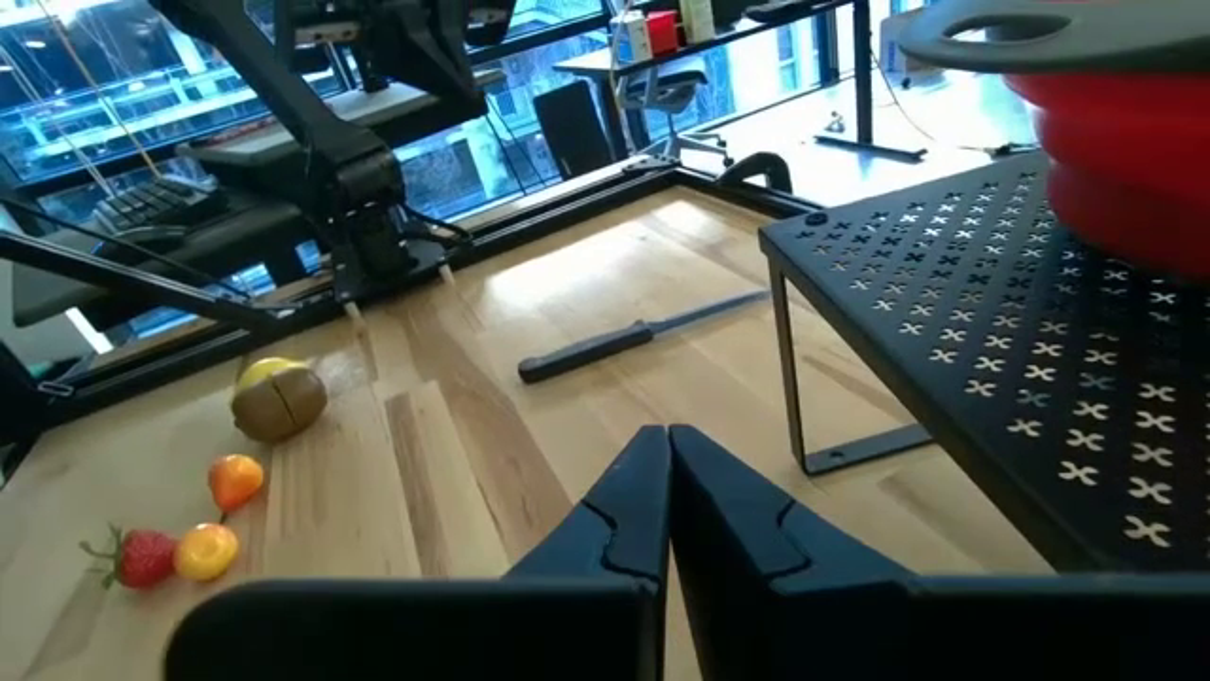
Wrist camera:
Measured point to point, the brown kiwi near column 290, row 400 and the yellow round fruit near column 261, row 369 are 50 millimetres apart.
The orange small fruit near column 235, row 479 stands 27 millimetres high.
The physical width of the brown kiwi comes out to 46 millimetres.
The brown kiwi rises 42 millimetres from the table.
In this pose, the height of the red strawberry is 29 millimetres.
